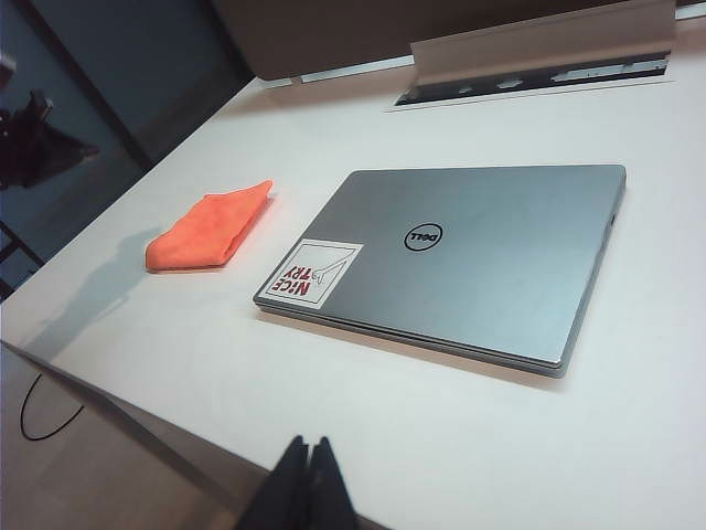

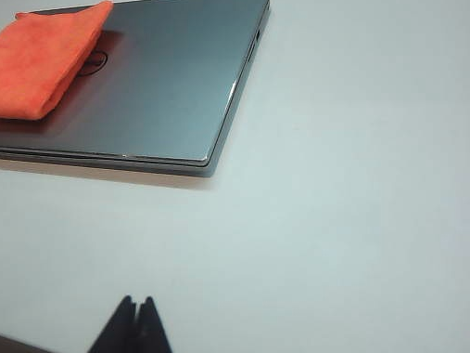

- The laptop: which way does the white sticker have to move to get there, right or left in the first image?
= right
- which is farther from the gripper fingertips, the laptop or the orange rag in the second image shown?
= orange rag
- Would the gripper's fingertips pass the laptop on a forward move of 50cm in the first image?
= yep
